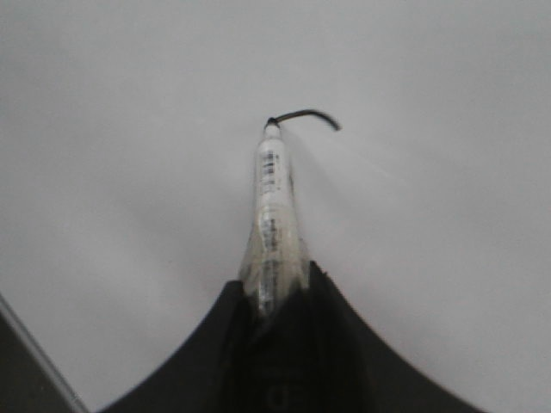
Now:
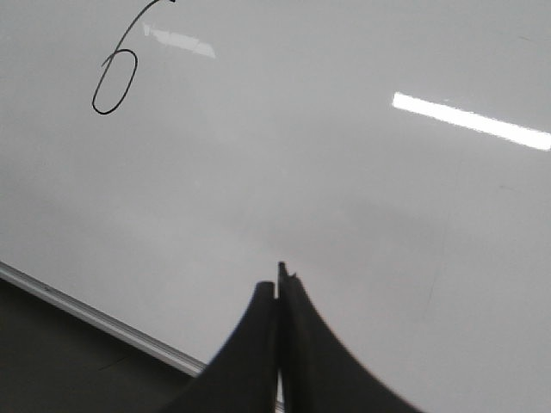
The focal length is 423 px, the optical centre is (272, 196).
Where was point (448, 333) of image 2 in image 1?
out of view
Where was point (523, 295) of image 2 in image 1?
out of view
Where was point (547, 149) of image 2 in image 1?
out of view
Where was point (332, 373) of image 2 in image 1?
on the gripper
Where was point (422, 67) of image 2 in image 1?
out of view
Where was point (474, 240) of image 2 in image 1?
out of view
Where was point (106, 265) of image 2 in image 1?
out of view
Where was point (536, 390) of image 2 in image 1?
out of view
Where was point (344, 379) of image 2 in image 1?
on the gripper
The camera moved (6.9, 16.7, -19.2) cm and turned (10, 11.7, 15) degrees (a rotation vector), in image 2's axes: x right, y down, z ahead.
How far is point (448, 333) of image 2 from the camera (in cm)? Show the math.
Same point in image 1: out of view, so can't triangulate
Depth by eye ≈ 33.4 cm
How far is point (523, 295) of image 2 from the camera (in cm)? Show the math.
Same point in image 1: out of view, so can't triangulate
Depth by eye ≈ 31.2 cm
